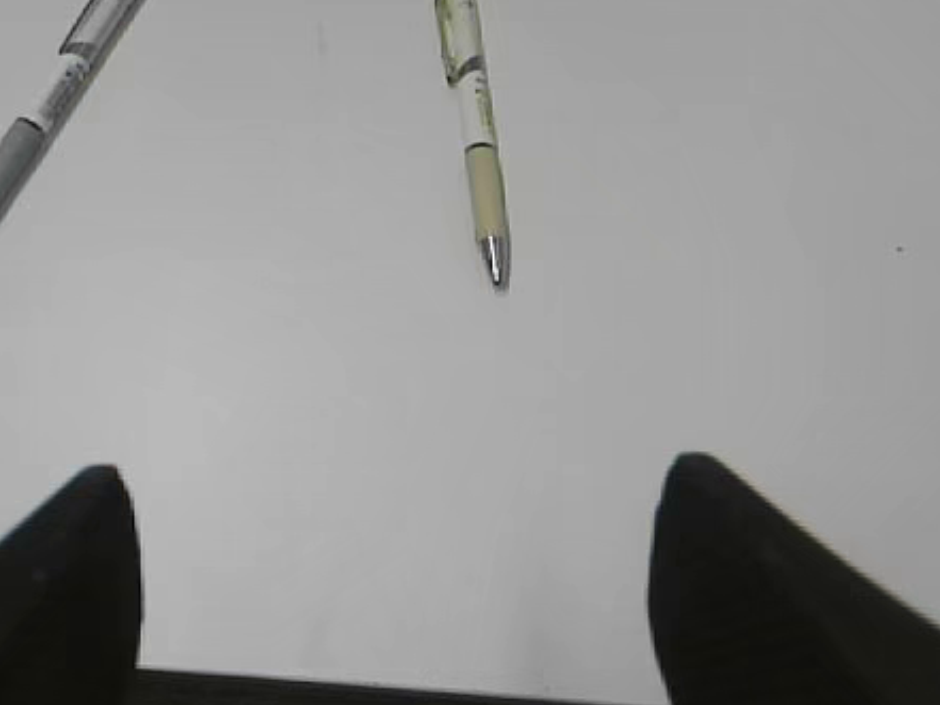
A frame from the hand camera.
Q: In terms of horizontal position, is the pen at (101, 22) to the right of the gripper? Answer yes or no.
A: No
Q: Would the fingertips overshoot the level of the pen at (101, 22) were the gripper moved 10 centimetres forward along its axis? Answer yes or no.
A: No
